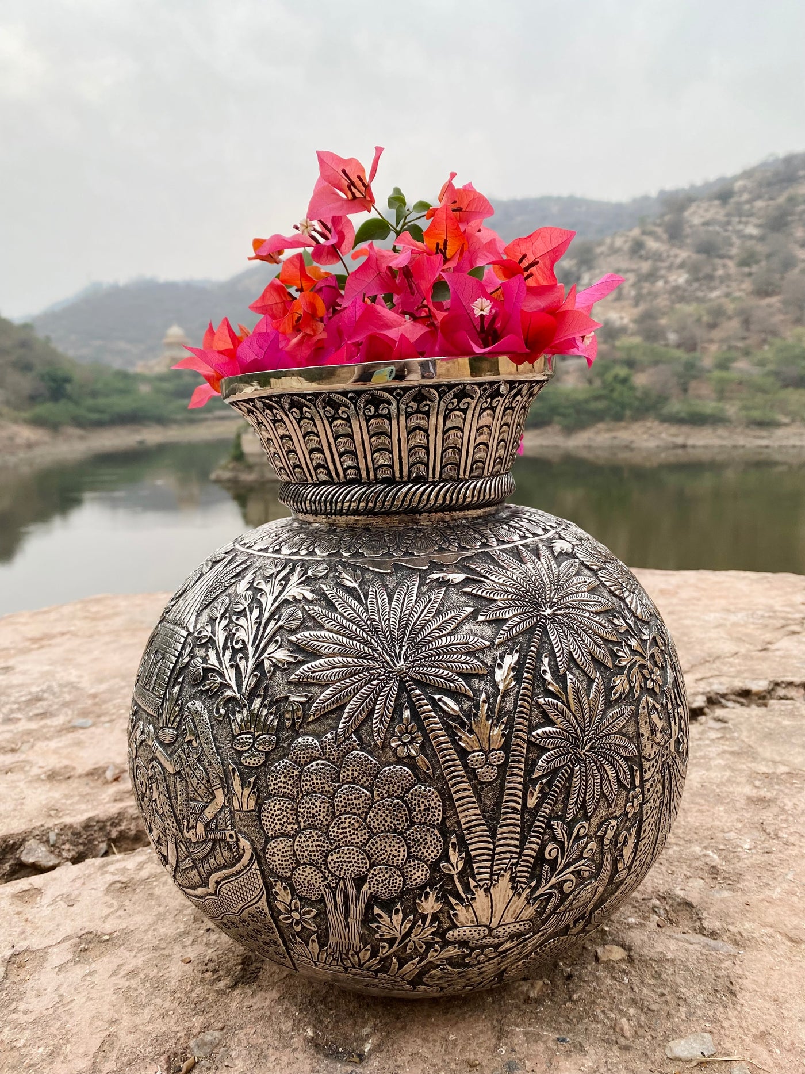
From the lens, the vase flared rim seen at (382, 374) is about 18.1 inches away.
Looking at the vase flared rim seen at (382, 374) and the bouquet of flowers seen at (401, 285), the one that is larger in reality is the bouquet of flowers.
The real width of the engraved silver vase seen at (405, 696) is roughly 10.4 inches.
